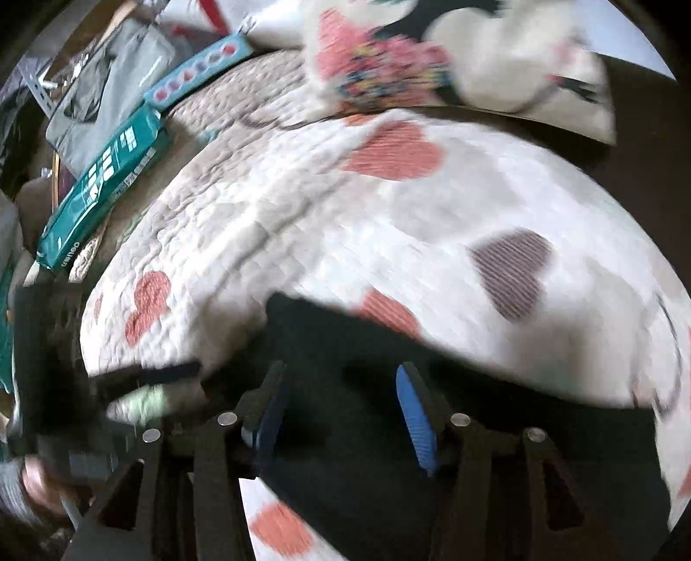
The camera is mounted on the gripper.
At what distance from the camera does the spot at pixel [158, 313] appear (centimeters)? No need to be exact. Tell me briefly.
Depth: 23 cm.
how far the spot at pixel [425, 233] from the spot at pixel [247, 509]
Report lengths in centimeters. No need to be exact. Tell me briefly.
27 cm or so.
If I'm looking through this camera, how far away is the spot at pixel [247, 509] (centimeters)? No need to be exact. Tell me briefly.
Depth: 14 cm.
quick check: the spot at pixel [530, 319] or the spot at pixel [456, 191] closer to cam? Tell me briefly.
The spot at pixel [530, 319] is closer to the camera.
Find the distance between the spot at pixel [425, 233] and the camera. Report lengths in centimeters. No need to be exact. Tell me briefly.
About 21 cm from the camera.
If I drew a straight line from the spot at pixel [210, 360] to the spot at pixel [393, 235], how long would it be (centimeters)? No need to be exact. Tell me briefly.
That's roughly 19 cm.
